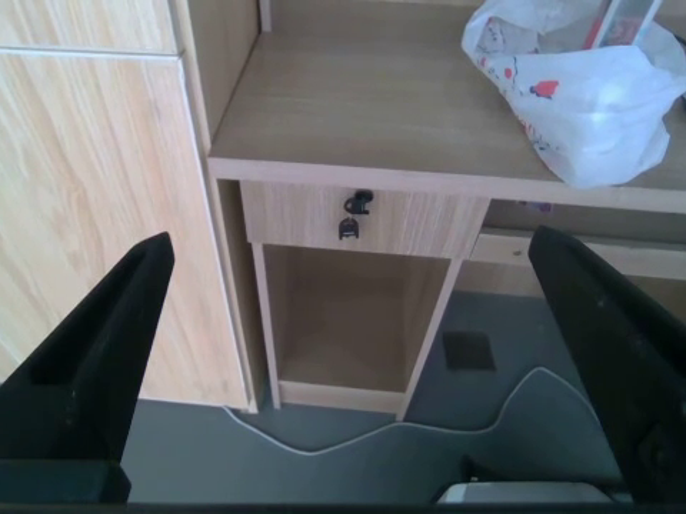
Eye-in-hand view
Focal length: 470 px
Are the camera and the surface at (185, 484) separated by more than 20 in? yes
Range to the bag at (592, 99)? approximately 45.7 cm
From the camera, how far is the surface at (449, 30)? approximately 73.7 cm
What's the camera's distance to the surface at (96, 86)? approximately 44.5 cm
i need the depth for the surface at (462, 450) approximately 99.8 cm
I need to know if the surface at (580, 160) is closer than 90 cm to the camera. yes
